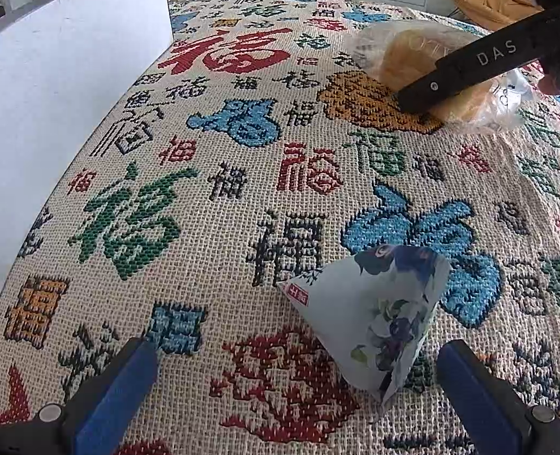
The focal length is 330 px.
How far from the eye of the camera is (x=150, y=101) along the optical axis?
218 millimetres

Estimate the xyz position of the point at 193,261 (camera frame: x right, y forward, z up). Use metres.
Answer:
(-0.036, 0.133, -0.014)

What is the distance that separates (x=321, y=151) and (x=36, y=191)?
162 mm

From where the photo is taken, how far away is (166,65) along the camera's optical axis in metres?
0.258

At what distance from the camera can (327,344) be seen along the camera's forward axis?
9.8 centimetres

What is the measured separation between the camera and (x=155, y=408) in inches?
3.77

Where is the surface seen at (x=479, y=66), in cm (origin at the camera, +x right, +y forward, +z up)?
(10.1, 13.3, 8.5)

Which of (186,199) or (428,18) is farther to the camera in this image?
(428,18)

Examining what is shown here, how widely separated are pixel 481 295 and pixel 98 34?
271 mm

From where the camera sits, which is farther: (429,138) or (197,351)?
(429,138)

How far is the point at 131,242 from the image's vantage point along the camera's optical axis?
0.140 meters

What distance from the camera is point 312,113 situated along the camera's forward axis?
198 mm

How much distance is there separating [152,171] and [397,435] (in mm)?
167

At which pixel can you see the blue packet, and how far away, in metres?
(377, 307), 0.092 metres

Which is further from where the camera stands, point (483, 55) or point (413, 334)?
point (483, 55)

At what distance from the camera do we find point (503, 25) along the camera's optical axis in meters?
1.179

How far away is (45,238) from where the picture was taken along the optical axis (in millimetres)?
143

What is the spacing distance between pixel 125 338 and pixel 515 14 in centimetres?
224.4
